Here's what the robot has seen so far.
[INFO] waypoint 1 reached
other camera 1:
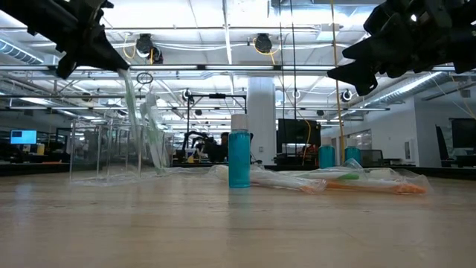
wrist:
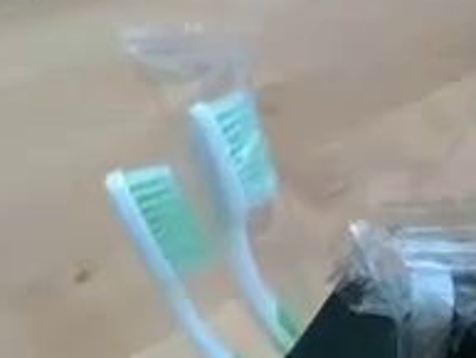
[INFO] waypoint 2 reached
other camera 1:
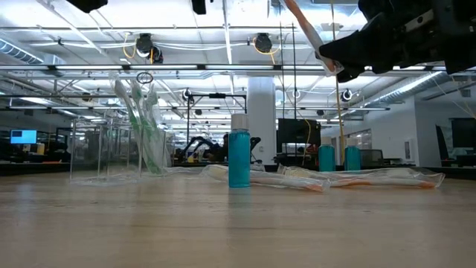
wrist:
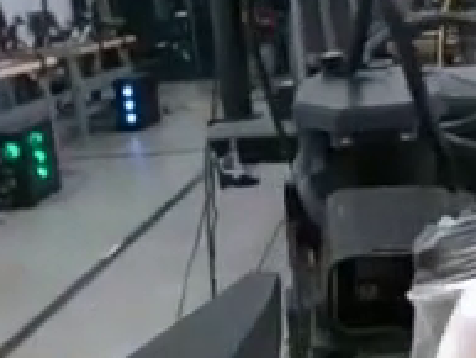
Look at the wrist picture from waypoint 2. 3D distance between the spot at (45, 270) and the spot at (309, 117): 151.1 inches.
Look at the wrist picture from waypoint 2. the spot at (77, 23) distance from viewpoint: 246.5 inches.
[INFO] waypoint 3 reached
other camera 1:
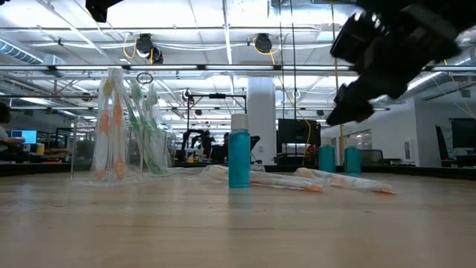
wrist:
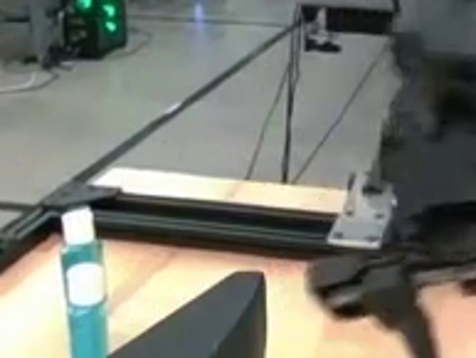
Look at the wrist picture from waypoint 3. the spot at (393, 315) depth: 17.1 inches.
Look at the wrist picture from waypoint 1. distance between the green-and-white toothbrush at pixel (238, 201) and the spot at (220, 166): 0.4 inches.
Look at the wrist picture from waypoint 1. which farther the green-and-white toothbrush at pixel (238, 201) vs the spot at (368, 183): The spot at (368, 183).
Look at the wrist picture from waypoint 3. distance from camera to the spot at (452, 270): 17.0 inches.
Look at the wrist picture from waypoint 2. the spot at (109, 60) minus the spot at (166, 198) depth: 60.8 inches.
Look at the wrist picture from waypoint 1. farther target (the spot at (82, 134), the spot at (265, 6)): The spot at (265, 6).
